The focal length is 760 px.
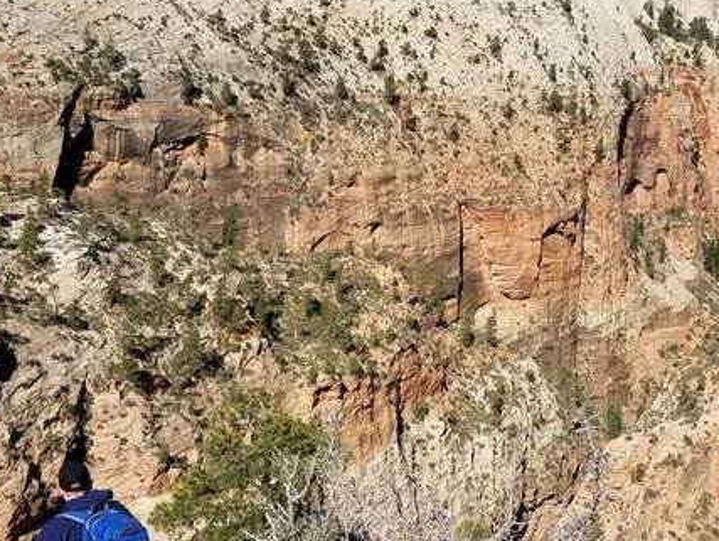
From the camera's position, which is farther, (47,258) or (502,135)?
(502,135)

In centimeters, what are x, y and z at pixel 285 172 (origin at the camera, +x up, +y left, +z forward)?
(277, 208, 2218)

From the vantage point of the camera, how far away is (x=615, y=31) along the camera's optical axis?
3365 centimetres

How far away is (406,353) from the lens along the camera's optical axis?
20421 mm

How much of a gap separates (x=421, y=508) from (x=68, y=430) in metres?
8.86

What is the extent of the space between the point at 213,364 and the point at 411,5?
57.2 feet

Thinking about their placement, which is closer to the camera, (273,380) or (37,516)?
(37,516)

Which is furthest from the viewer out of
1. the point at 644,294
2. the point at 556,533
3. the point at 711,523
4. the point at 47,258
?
the point at 644,294

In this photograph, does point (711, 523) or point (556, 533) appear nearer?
point (556, 533)

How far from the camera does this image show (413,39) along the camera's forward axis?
91.7 ft

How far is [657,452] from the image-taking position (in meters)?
21.0

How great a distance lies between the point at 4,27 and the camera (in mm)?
19567

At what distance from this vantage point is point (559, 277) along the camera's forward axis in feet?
86.8

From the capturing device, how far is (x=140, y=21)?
22257mm

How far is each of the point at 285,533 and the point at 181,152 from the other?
1388cm

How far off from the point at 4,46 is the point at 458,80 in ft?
48.5

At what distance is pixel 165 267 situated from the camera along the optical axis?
18.8 m

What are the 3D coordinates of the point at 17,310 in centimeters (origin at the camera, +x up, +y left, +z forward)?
(-81, 660, 1525)

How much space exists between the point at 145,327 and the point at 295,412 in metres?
3.86

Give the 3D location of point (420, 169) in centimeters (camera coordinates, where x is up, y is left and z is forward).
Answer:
(321, -198, 2451)

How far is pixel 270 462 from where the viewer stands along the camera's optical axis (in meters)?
14.3

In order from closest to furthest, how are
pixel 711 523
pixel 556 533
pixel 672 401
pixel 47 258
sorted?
pixel 556 533 < pixel 47 258 < pixel 711 523 < pixel 672 401

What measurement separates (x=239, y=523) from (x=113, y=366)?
4.40 metres
